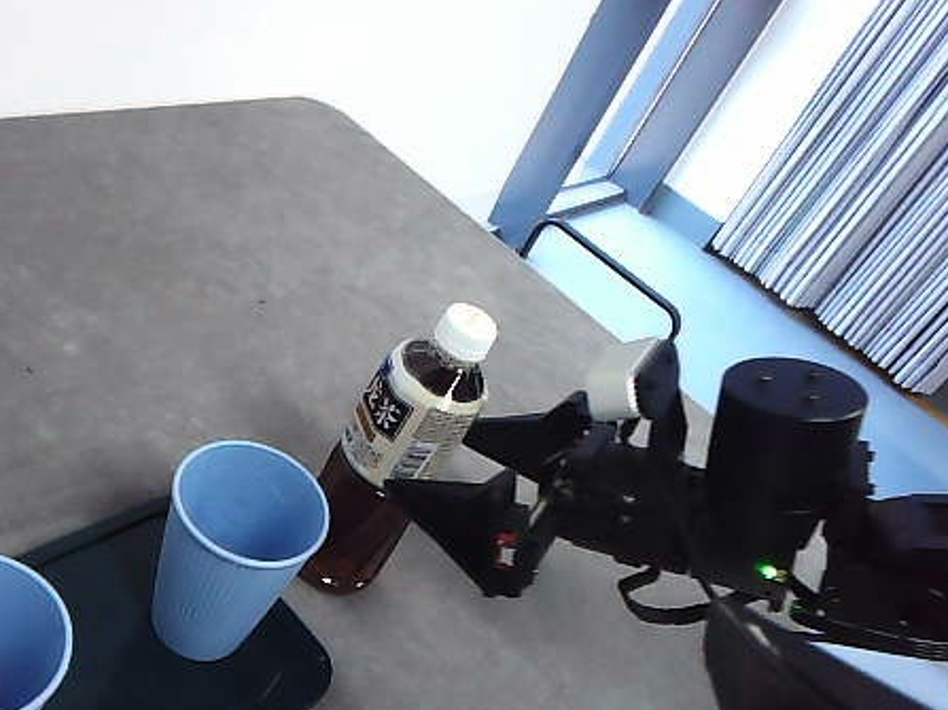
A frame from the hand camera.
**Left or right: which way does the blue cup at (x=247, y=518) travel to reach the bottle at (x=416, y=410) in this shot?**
Right

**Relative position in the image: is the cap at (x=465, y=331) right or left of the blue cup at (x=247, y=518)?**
Right

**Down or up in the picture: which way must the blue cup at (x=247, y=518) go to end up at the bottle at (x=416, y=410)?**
Up

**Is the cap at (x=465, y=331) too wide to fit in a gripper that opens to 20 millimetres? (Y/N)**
Y

